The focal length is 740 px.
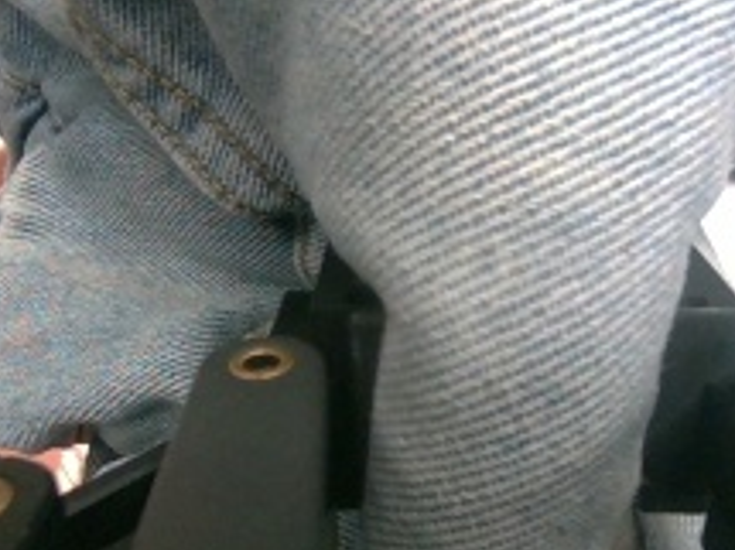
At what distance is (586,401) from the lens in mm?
69

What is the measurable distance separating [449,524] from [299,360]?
0.076 ft

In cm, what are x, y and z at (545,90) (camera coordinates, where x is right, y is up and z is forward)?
(1.5, 1.6, 6.4)

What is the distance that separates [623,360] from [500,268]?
0.015 meters

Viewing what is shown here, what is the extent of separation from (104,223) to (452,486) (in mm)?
65

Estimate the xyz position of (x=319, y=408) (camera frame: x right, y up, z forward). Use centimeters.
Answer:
(-0.4, -1.3, 7.2)

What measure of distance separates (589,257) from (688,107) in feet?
0.053

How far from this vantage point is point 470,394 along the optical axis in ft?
0.229

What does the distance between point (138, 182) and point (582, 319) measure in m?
0.069

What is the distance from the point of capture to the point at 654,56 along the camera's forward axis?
0.064m

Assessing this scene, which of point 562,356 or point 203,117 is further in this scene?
point 203,117

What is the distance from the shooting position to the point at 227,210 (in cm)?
10.4

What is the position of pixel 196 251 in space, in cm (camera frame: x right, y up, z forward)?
(-2.4, 0.3, 10.9)

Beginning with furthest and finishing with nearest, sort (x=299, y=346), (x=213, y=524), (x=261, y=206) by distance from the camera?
(x=261, y=206) > (x=299, y=346) > (x=213, y=524)

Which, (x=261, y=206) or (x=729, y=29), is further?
(x=261, y=206)

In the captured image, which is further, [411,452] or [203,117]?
[203,117]

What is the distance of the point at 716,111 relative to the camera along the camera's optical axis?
0.066 m

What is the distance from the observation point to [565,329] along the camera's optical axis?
0.219 feet

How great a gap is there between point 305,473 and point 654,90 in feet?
0.148

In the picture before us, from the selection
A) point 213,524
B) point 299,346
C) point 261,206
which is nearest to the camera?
point 213,524

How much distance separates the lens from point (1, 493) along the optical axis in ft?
0.215

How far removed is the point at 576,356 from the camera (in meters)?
0.067

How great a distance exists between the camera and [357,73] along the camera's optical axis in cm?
6.8
